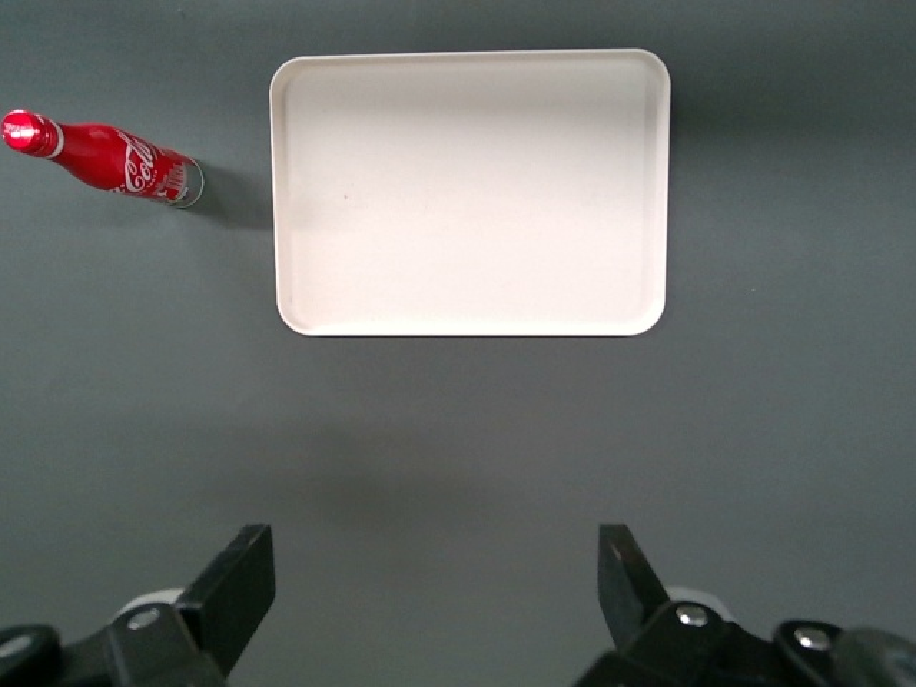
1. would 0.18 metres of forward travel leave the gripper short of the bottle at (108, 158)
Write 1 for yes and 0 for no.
1
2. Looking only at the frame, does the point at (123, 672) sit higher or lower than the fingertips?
lower
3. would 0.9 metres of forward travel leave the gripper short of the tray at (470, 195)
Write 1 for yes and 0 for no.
0
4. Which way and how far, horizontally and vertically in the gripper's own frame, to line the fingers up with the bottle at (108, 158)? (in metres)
0.274 metres to the left, 0.164 metres up
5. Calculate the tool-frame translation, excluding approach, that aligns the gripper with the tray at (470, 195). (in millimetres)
13 millimetres to the right, 148 millimetres up
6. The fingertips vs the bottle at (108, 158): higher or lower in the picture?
lower
